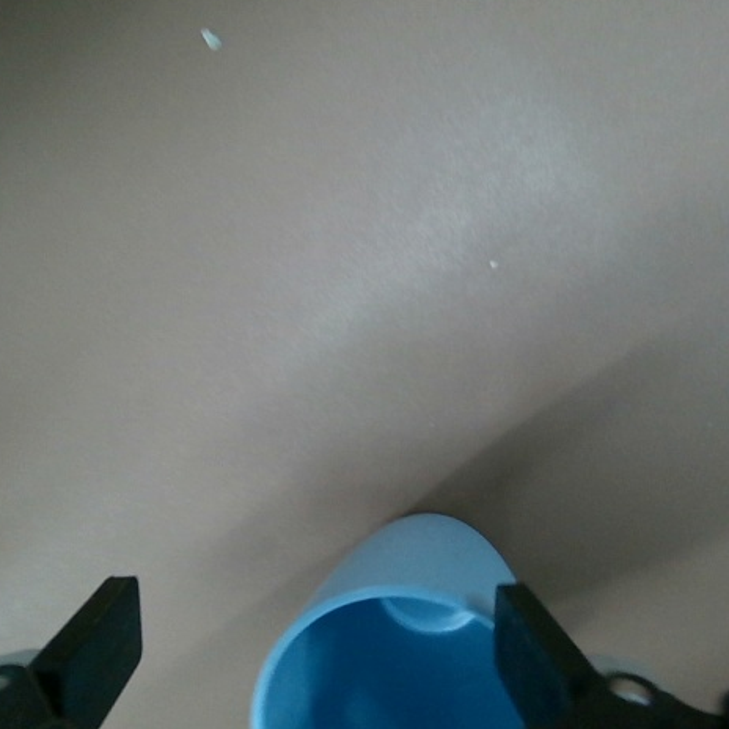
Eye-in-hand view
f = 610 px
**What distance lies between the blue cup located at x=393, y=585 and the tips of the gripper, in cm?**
2.0

